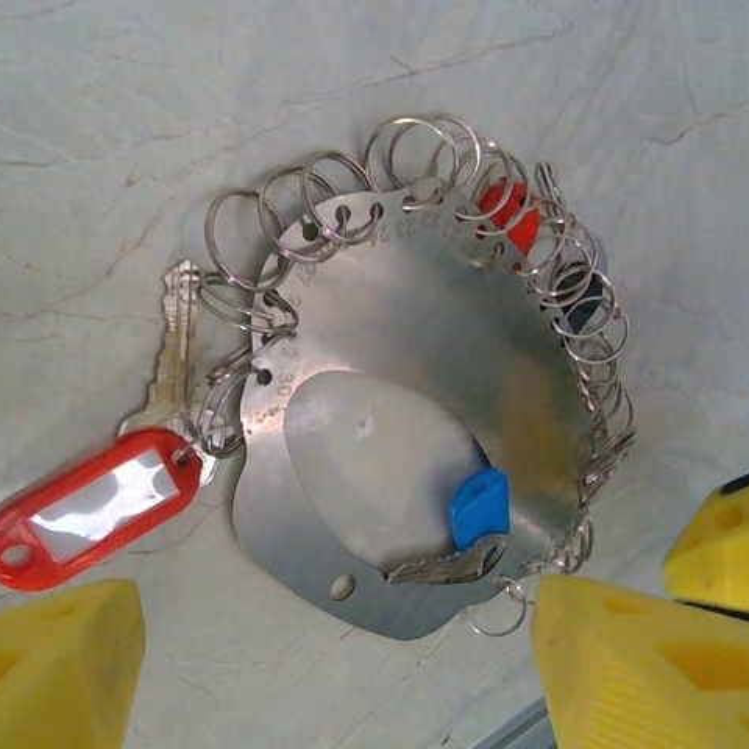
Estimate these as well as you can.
### Which way, left or right in the camera view, would the blue-tagged key at column 481, row 503 need to slide to close the horizontal gap with the red-tagged key at column 95, row 507? Answer in JSON.
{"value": "left"}

### In 'the blue-tagged key at column 481, row 503 is ___ the camera than the red-tagged key at column 95, row 507', which phrase, farther from or closer to, would make the sentence wrong? Answer in JSON.
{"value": "closer to"}

### In a mirrored, selfie-style preview of this shot, which way from the blue-tagged key at column 481, row 503 is the red-tagged key at column 95, row 507: left or right? Answer in JSON.
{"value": "right"}

### Of the statements the red-tagged key at column 95, row 507 is nearer or the blue-tagged key at column 481, row 503 is nearer, regarding closeness to the lens, which one is an error? Answer in JSON.
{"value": "the blue-tagged key is nearer"}

